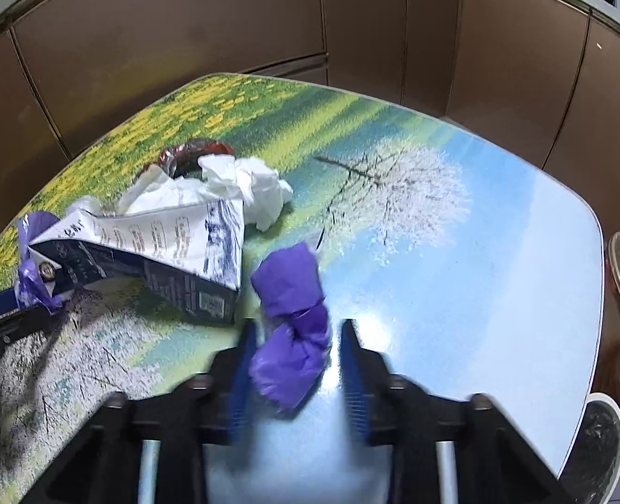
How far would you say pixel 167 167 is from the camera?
0.659 ft

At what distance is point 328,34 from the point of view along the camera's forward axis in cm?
50.4

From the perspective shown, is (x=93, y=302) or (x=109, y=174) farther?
(x=109, y=174)

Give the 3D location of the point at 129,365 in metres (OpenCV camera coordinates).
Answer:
(-0.103, 0.065, 0.130)

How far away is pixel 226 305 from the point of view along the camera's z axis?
12.6 centimetres

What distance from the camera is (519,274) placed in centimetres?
14.6

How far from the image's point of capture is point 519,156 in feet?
2.59

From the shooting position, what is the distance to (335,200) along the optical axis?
19.2 cm

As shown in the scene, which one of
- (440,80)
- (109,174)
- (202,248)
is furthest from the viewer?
(440,80)

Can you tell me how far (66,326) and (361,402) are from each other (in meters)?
0.20

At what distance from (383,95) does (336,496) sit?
2.889ft

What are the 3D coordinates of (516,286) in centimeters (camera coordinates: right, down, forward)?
(12.7, 2.0, 14.2)

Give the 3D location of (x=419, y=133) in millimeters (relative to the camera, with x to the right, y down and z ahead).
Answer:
(103, -111, 238)

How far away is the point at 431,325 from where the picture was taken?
0.445 ft

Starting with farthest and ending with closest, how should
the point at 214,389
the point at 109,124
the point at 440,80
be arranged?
the point at 440,80 > the point at 109,124 > the point at 214,389

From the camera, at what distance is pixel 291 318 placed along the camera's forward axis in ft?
0.39

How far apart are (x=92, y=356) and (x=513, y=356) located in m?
0.25

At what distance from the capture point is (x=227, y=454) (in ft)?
0.34

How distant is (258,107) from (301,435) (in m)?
0.31

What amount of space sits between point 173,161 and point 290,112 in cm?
13.5

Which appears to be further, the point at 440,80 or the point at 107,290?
the point at 440,80

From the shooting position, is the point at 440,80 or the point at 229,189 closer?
the point at 229,189

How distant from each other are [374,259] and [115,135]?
0.39 meters
